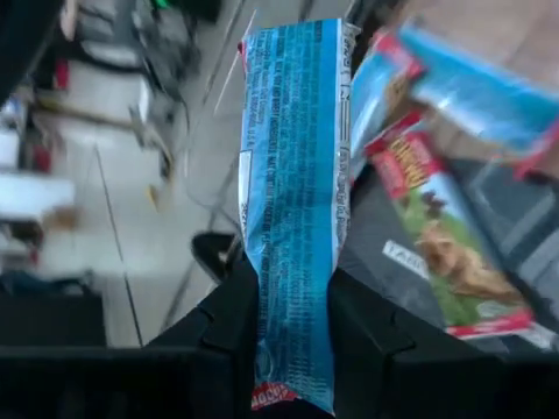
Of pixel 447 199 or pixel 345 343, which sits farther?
pixel 447 199

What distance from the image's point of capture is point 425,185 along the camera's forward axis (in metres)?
0.218

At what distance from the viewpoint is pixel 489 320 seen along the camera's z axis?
194 millimetres

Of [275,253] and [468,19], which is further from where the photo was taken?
[468,19]

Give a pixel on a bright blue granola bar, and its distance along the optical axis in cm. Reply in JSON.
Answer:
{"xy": [292, 175], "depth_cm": 9.1}

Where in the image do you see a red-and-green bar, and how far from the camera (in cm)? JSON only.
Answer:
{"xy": [450, 249], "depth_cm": 20.4}

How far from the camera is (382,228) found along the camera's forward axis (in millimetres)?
257

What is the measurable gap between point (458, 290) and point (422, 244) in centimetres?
3.0

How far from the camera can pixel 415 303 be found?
23.0 cm

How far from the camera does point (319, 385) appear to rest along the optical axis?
0.271 ft

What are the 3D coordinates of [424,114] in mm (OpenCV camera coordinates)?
(84, -55, 226)

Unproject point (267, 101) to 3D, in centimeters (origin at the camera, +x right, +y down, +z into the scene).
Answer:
(-0.3, -2.7, 9.5)

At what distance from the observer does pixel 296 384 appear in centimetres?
8.4

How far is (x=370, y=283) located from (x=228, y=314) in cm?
20.5

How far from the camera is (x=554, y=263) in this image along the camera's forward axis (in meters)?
0.181

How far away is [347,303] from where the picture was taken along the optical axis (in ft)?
0.252

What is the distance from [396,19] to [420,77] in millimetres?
72

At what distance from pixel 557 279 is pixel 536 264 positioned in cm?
1.0

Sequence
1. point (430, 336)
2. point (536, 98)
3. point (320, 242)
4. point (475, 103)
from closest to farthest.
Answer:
point (430, 336) < point (320, 242) < point (536, 98) < point (475, 103)
